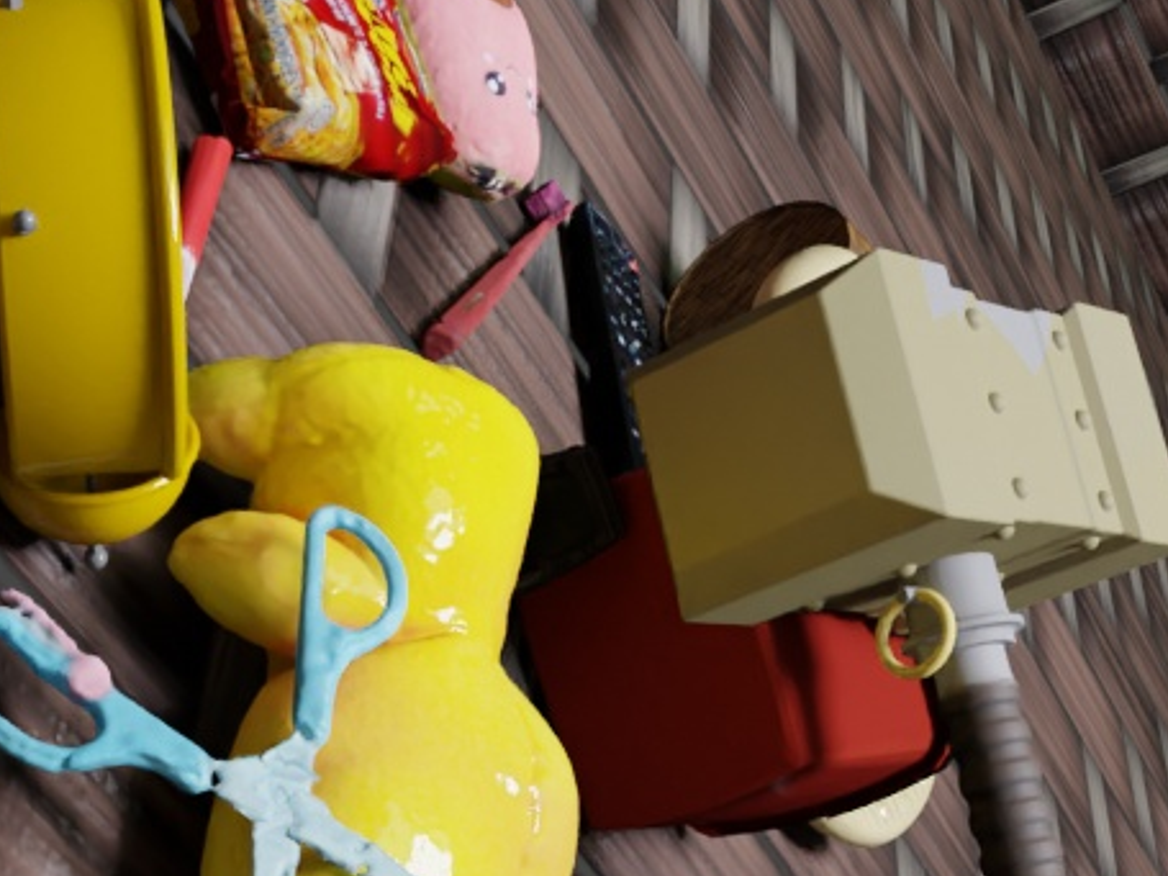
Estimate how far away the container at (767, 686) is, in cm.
87.9
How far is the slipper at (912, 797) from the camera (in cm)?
102.0
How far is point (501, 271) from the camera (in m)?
0.899
